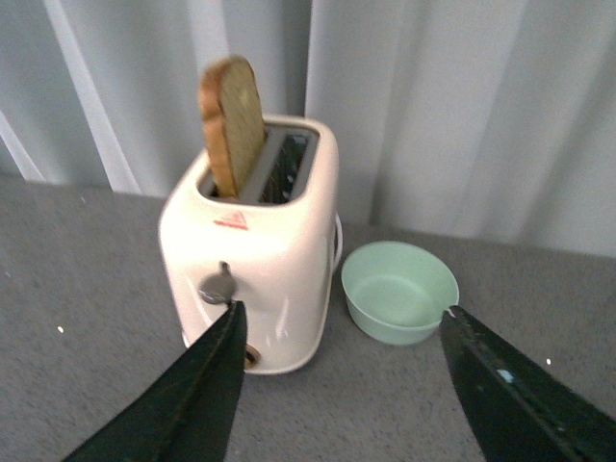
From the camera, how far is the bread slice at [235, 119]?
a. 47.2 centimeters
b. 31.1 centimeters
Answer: b
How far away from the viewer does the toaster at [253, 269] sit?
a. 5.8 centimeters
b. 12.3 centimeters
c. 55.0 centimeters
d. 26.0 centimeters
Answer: d
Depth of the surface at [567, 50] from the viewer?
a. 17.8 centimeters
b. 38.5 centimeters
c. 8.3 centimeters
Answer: b
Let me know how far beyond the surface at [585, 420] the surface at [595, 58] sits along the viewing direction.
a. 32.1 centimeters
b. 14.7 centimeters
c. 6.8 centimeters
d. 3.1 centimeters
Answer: a
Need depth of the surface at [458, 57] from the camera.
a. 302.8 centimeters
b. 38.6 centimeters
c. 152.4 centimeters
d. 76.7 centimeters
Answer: b
